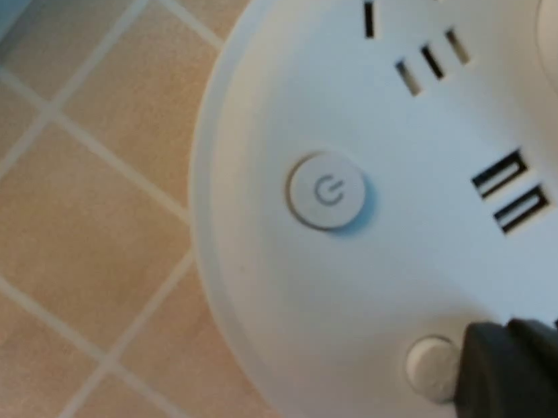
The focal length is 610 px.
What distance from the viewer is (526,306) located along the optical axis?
0.394 feet

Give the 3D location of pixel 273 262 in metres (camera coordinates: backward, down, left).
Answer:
(-0.114, 0.010, 0.001)

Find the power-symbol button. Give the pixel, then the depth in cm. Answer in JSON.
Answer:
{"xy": [327, 191], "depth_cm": 11.4}

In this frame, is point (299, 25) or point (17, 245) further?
point (17, 245)

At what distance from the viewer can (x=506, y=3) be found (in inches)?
4.72

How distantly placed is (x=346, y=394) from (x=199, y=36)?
85 mm

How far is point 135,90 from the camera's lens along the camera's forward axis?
13.9 cm

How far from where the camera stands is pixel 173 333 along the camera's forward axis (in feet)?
0.46

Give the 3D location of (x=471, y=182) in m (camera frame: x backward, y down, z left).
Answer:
(-0.119, -0.005, -0.038)

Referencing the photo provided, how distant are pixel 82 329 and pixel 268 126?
0.07 meters

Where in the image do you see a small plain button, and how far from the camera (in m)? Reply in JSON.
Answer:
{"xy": [432, 368], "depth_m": 0.116}

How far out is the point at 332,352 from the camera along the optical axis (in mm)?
115

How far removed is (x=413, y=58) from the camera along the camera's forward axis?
117 mm

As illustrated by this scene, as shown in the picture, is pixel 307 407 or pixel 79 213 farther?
pixel 79 213

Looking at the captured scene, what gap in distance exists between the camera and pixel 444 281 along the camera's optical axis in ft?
0.39

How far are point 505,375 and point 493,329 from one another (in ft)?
0.05

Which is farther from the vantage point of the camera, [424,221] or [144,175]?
[144,175]

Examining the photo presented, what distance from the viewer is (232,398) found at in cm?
14.2

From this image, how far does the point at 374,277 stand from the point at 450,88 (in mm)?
40
